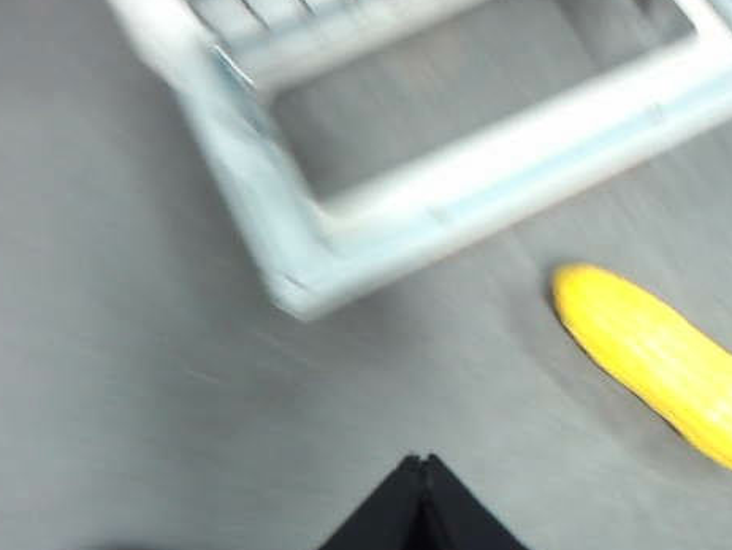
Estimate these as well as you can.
Prompt: What is the remaining forward travel for the fingers to reach the corn, in inches? A rough figure will do.
Response: 8 in

Prompt: what's the side-to-side gap from the fingers to the corn
(Unit: inches) A rough figure will do.
Response: Right 5 in

